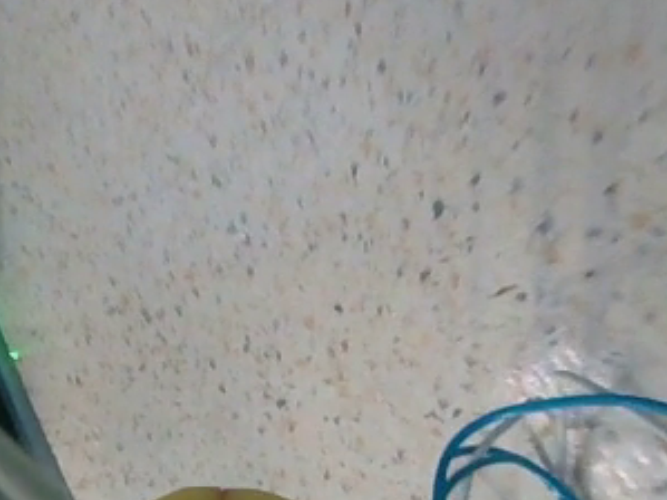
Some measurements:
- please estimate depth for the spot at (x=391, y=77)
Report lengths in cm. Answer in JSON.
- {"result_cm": 21.5}
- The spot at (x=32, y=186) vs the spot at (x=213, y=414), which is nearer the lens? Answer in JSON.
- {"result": "spot at (x=213, y=414)"}
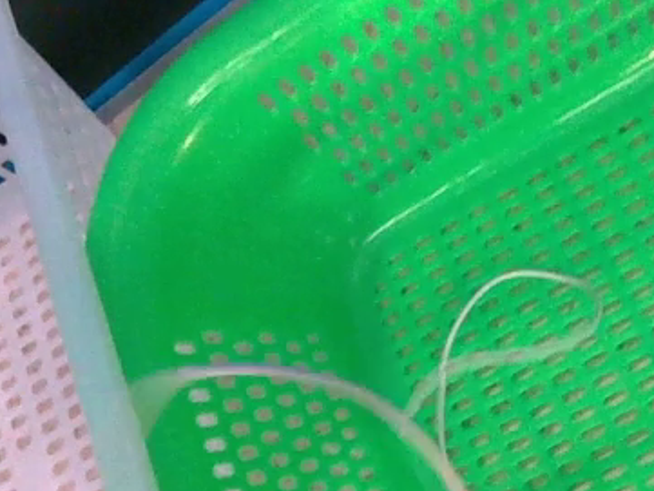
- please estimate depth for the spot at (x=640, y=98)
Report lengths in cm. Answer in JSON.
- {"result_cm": 22.9}
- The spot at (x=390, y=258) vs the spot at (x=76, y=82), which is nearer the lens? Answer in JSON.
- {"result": "spot at (x=390, y=258)"}
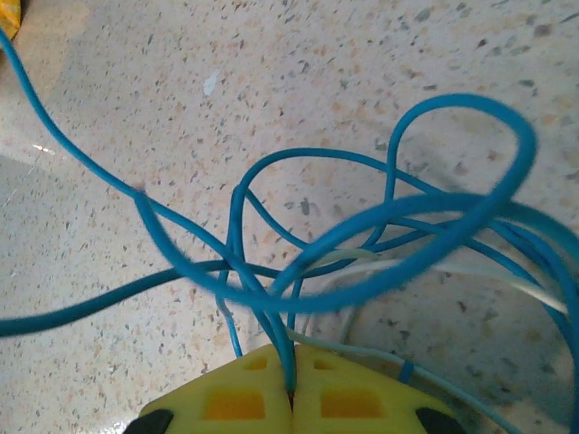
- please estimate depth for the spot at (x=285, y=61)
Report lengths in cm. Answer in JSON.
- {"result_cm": 12.8}
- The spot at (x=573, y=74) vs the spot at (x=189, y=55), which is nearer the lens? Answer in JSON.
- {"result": "spot at (x=573, y=74)"}
